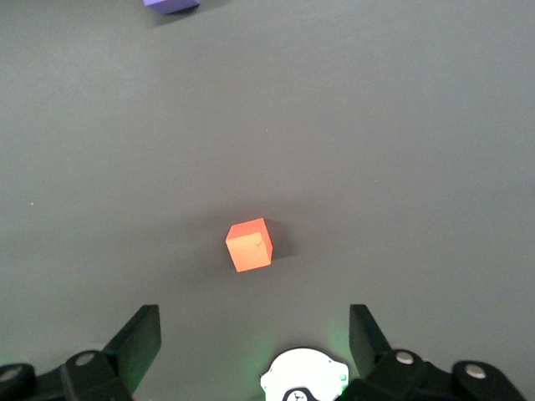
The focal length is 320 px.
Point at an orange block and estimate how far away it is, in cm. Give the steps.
Pixel: (247, 241)
Opposite edges: (243, 223), (255, 268)
Size in pixels = sqrt((255 - 243)**2 + (268 - 223)**2) = 47 px
Actual size ~ 8.0 cm
Depth = focal length * actual size / size in pixels = 320 * 8.0 / 47 = 54.5 cm
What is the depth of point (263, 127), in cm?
52.6
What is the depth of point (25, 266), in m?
0.64
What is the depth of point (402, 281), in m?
0.60
